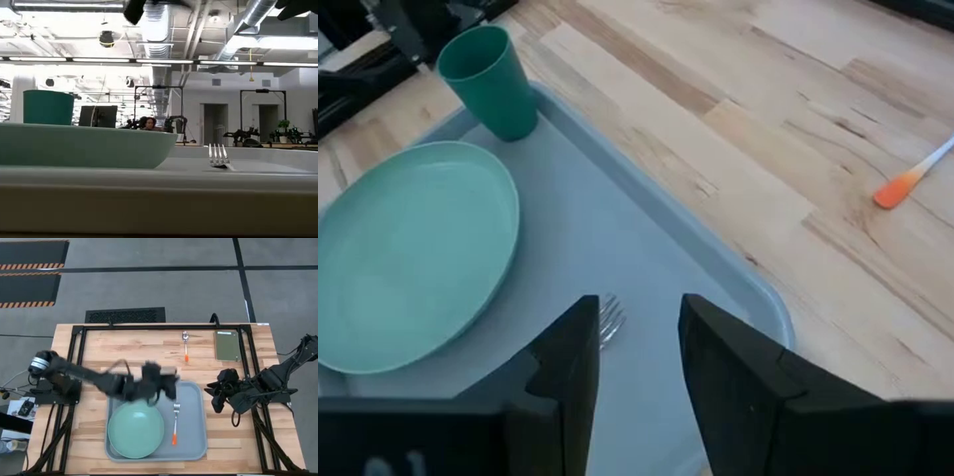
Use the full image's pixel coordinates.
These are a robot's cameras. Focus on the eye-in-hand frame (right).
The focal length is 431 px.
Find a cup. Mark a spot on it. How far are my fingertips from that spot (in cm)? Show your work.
Where the fingertips would meet: pixel (642, 314), depth ≈ 10.9 cm
Cup: pixel (489, 83), depth ≈ 41.3 cm
Ahead = object depth - fingertip depth = 41.3 - 10.9 = 30.4 cm
Right of the fingertips ≈ -11.8 cm
Down from the fingertips ≈ -17.1 cm
Total distance = √(ahead² + right² + down²) = √(30.4² + (-11.8)² + (-17.1)²) = 36.8 cm
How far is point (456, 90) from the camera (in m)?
0.421
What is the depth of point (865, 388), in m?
0.288
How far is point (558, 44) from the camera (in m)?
0.560
